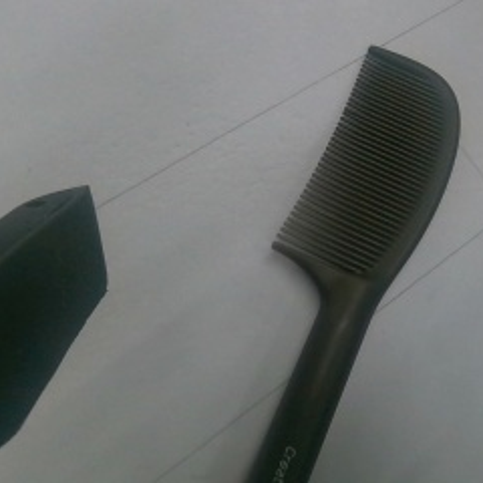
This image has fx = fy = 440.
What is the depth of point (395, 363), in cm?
16.8
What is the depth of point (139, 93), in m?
0.176
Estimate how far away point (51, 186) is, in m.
0.164
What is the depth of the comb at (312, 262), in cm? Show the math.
Actual size ~ 4.4 cm
Edges: (274, 244), (381, 295)
Apparent size = sqrt((381 - 274)**2 + (295 - 244)**2) = 119 px
Distance from the camera = focal length * actual size / apparent size = 440 * 4.4 / 119 = 16.3 cm
